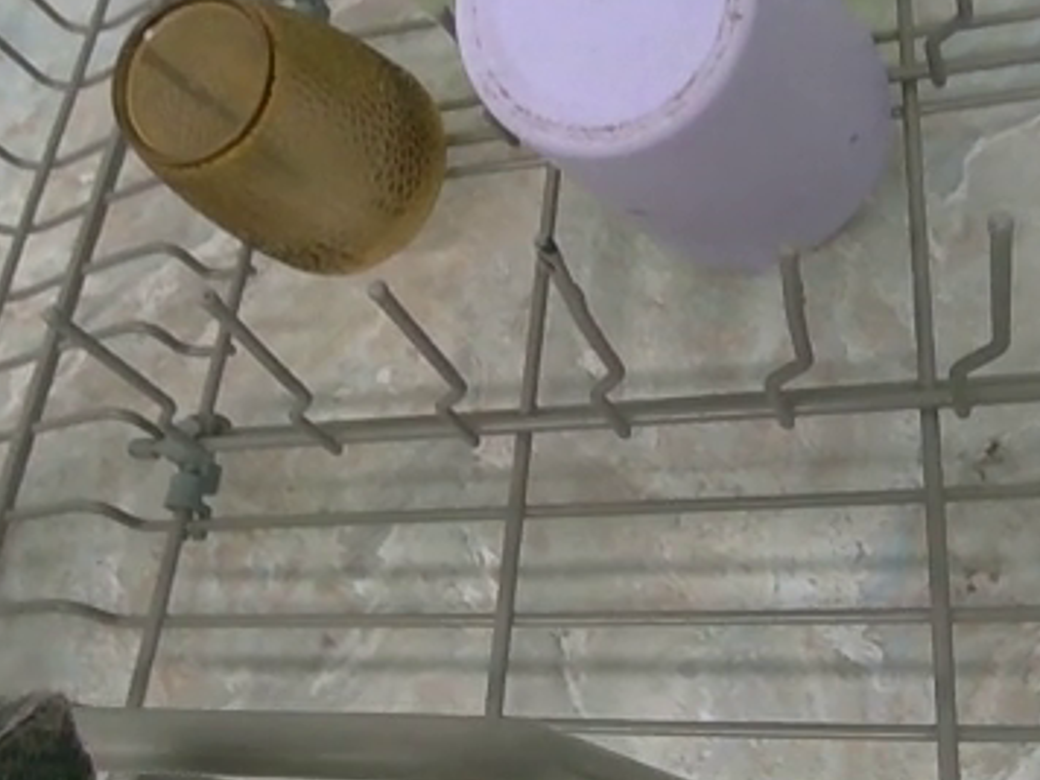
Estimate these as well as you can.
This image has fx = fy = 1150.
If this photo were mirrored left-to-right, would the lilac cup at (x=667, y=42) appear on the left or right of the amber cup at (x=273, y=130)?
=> left
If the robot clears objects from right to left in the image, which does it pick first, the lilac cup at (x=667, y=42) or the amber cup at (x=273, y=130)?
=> the lilac cup
